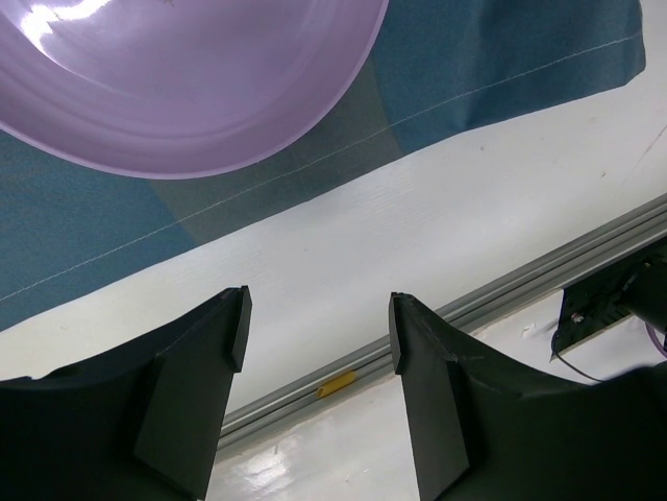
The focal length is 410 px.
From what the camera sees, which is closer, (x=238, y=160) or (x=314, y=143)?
(x=238, y=160)

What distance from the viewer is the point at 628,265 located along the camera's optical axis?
42.2cm

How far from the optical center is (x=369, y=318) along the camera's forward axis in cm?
33.9

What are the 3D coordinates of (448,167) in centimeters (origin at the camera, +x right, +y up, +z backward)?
(8.0, 6.0, -28.5)

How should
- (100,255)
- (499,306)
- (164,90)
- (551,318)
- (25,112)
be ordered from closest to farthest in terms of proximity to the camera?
(25,112)
(164,90)
(100,255)
(499,306)
(551,318)

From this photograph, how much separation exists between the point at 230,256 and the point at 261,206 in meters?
0.04

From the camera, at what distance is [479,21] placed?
234 mm

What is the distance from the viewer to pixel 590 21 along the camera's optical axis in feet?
0.85

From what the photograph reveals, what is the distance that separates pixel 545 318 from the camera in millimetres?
423

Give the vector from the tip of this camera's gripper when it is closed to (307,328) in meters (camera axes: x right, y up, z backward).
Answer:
(-0.014, -0.041, -0.170)

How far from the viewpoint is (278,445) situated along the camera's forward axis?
14.82 inches

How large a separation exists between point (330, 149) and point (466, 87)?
0.10m

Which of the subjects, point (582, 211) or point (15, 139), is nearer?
point (15, 139)

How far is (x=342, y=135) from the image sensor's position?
0.24 metres

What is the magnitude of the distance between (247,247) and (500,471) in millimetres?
219

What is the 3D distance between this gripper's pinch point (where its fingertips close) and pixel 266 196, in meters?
0.11

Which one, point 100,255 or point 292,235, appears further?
point 292,235

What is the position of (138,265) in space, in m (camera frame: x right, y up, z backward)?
(-0.114, -0.007, -0.238)

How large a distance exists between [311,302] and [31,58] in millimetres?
210

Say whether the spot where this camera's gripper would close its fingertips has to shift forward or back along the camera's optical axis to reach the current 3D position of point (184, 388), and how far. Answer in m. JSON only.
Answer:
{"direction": "back", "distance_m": 0.055}

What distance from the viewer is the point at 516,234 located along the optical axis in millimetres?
349

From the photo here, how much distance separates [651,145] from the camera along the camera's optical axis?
350 mm

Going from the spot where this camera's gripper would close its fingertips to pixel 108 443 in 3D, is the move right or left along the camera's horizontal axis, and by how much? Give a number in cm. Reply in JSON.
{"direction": "left", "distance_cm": 3.0}

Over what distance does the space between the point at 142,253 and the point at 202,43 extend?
0.12m

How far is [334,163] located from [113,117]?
12.0 centimetres

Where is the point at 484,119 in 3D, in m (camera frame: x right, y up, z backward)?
(0.100, 0.089, -0.270)

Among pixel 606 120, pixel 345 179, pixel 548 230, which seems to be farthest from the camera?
pixel 548 230
